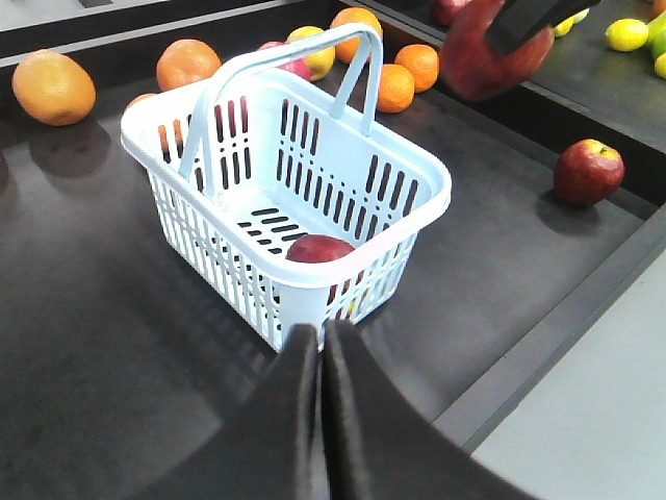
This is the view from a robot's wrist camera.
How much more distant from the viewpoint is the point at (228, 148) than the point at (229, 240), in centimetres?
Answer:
19.5
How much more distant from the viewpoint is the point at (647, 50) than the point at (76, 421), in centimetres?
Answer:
66.3
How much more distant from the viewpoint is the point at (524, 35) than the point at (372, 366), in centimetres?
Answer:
24.7
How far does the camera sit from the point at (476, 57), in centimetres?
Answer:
35.6
